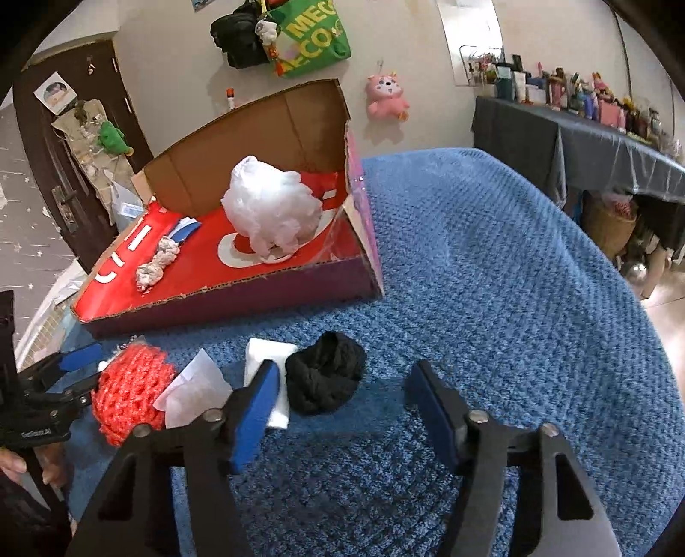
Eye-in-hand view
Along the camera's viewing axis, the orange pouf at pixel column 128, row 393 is 11.0 centimetres out.
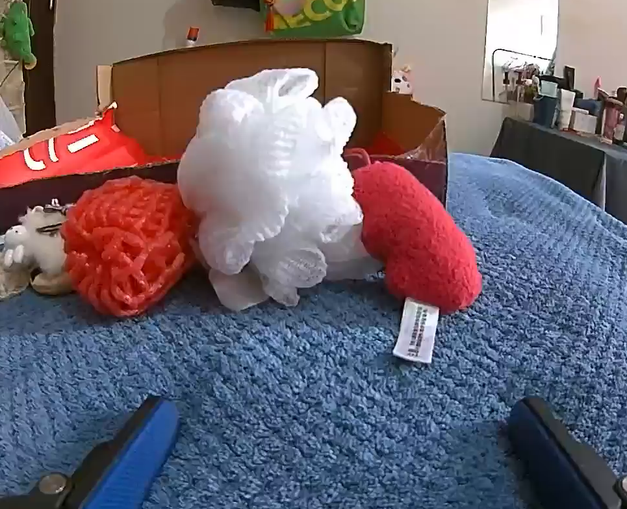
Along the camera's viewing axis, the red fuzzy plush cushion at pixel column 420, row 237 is 15.1 centimetres out.
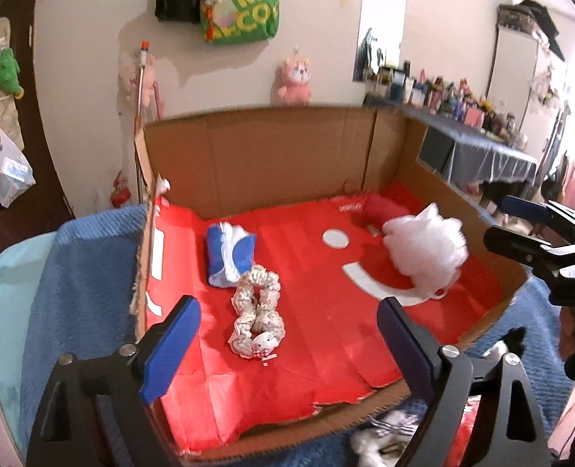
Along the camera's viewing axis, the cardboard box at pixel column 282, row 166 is 29.4 centimetres out.
